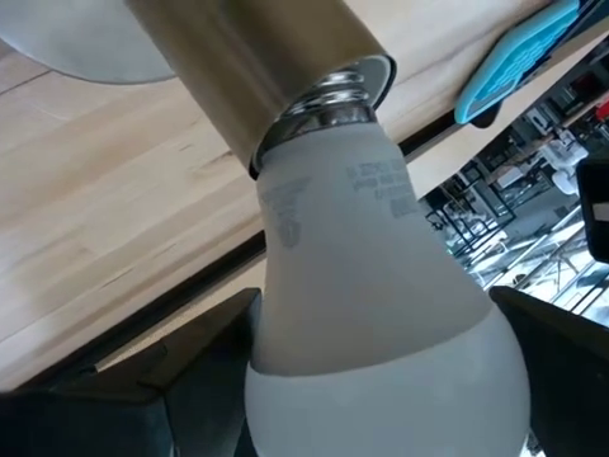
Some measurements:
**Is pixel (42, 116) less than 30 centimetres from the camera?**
yes

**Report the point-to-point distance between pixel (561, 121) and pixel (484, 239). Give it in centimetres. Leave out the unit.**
164.5

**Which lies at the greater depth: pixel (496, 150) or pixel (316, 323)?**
pixel (496, 150)

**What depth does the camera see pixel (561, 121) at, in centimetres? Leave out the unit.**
326.2

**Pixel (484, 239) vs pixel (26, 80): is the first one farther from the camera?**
yes

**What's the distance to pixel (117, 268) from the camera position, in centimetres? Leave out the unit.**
31.2

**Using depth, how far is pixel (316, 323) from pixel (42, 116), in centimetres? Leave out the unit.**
13.5

